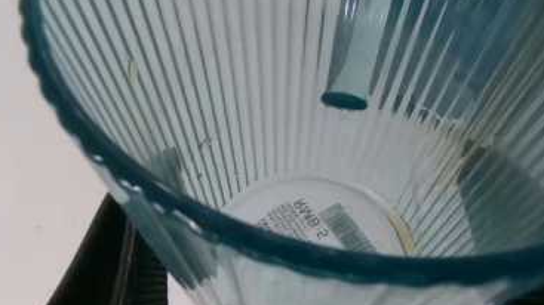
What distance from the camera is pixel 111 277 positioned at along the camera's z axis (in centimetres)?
8.4

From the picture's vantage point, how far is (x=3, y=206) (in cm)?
48.2

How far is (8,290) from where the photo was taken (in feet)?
1.604

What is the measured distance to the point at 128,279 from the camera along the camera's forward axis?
0.082 meters

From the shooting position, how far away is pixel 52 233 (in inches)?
19.20

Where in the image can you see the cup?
[368, 157]

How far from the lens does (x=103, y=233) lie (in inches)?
3.55

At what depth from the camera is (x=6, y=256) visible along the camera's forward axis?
0.486m
